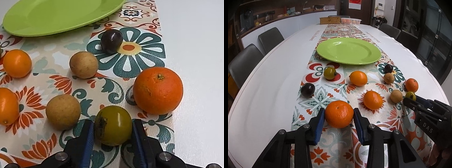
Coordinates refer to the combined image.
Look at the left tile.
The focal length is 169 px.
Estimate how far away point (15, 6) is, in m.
0.27
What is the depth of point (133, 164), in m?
0.11
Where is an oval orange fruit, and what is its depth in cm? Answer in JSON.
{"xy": [4, 106], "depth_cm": 12.1}
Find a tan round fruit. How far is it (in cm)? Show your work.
Pixel: (63, 111)
Edge pixels: (60, 94), (67, 130)
Size in the image = sqrt((67 - 60)^2 + (130 - 94)^2) = 37 px
Actual size: about 2.8 cm
Depth = focal length * actual size / size in the image = 169 * 2.8 / 37 = 12.8 cm
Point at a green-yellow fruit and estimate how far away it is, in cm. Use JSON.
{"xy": [113, 125], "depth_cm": 11.0}
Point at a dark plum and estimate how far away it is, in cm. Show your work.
Pixel: (111, 41)
Edge pixels: (111, 28), (111, 54)
Size in the image = 54 - 28 = 26 px
Actual size: about 2.9 cm
Depth = focal length * actual size / size in the image = 169 * 2.9 / 26 = 18.8 cm
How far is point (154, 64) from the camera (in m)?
0.18
